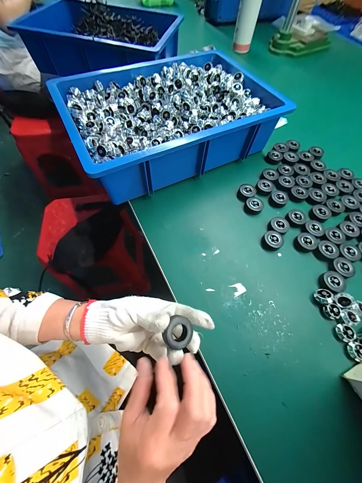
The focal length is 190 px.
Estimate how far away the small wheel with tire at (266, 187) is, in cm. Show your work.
Edges: (255, 187), (274, 187)
True size ≈ 4.3 cm
Apparent size = 274 - 255 = 19 px
Depth = focal length · true size / apparent size = 190 · 4.3 / 19 = 43.0 cm
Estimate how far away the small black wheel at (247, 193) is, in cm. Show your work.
Edges: (237, 192), (256, 192)
True size ≈ 4.3 cm
Apparent size = 256 - 237 = 19 px
Depth = focal length · true size / apparent size = 190 · 4.3 / 19 = 43.0 cm
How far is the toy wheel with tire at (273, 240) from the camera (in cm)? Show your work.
Edges: (261, 240), (283, 240)
True size ≈ 4.4 cm
Apparent size = 283 - 261 = 22 px
Depth = focal length · true size / apparent size = 190 · 4.4 / 22 = 38.0 cm
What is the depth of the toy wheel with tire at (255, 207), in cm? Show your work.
Edges: (243, 206), (263, 205)
True size ≈ 4.2 cm
Apparent size = √((263 - 243)² + (206 - 205)²) = 20 px
Depth = focal length · true size / apparent size = 190 · 4.2 / 20 = 39.9 cm
